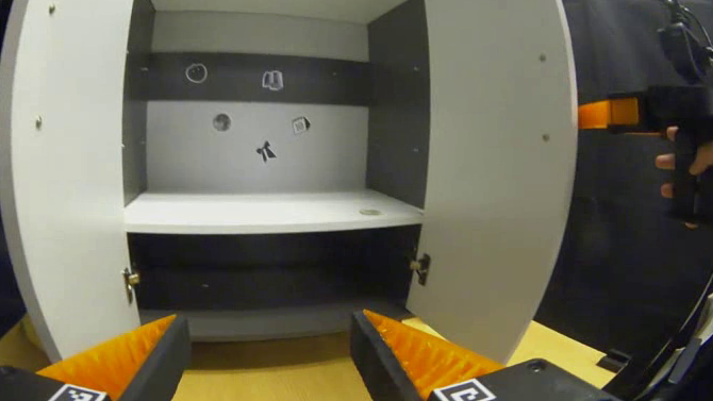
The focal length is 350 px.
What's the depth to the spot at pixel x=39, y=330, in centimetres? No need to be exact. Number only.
16
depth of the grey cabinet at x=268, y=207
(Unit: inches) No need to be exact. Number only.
22
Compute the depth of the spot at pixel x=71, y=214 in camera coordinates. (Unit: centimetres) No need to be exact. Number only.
22
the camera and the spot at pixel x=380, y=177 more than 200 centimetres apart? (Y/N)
N
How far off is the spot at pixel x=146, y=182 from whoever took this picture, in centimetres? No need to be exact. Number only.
61
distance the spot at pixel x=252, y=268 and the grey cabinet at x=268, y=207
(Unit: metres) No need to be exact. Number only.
0.22
